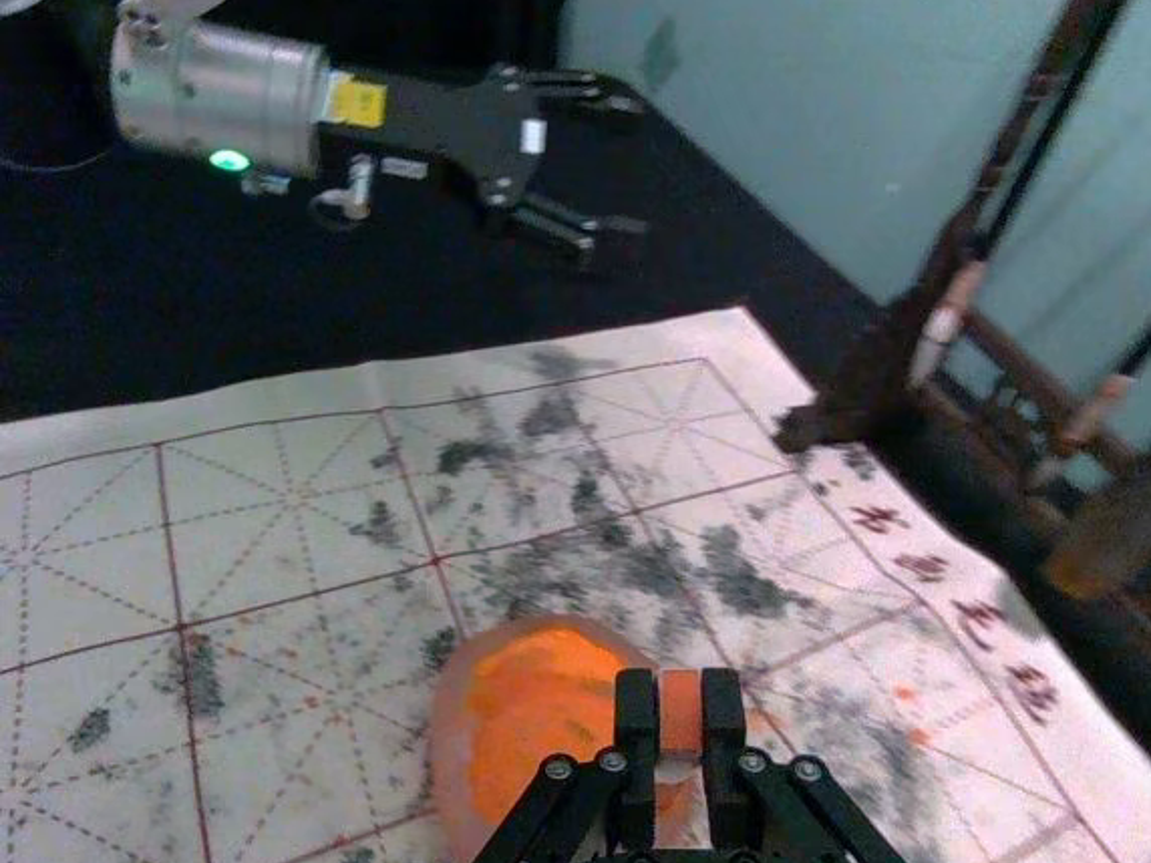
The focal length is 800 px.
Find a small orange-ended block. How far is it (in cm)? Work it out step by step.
Pixel: (681, 684)
Endpoints: (681, 670), (681, 757)
Size in pixels = 757 - 670 = 87 px
True size: about 1.6 cm
Distance from the camera = focal length * true size / size in pixels = 800 * 1.6 / 87 = 14.7 cm
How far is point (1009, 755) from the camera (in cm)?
31.8
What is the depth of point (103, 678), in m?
0.279
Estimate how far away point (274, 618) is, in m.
0.310
